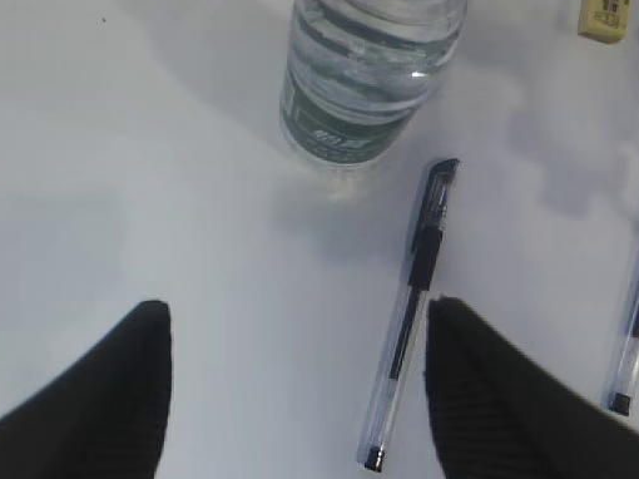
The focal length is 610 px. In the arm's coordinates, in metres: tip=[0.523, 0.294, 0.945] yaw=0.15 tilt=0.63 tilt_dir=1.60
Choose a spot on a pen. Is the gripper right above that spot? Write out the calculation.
Pen: at (427, 238)
Spot straight below the gripper: (260, 344)
Error right in the image ≈ 0.080 m
Error up in the image ≈ 0.051 m
Image right, in the arm's axes = (cos(yaw), sin(yaw)) = (cos(0.15), sin(0.15)) = (0.989, 0.149)
Image up, in the arm's axes = (-sin(yaw), cos(yaw)) = (-0.149, 0.989)
Move = error right * image right + error up * image up = 0.080 * (0.989, 0.149) + 0.051 * (-0.149, 0.989) = (0.072, 0.062) m
Goal = tip + move = (0.523, 0.294) + (0.072, 0.062) = (0.595, 0.356) m
Length of the move = sqrt(0.072^2 + 0.062^2) = 0.095 m
Lined up (within 0.02 m)? 0.095 >= 0.02, so no
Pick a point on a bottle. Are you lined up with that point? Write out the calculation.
Bottle: at (380, 0)
Spot straight below the gripper: (260, 344)
Error right in the image ≈ 0.026 m
Error up in the image ≈ 0.095 m
Image right, in the arm's axes = (cos(yaw), sin(yaw)) = (cos(0.15), sin(0.15)) = (0.989, 0.149)
Image up, in the arm's axes = (-sin(yaw), cos(yaw)) = (-0.149, 0.989)
Move = error right * image right + error up * image up = 0.026 * (0.989, 0.149) + 0.095 * (-0.149, 0.989) = (0.012, 0.098) m
Goal = tip + move = (0.523, 0.294) + (0.012, 0.098) = (0.535, 0.392) m
Length of the move = sqrt(0.012^2 + 0.098^2) = 0.099 m
Lined up (within 0.02 m)? 0.099 >= 0.02, so no
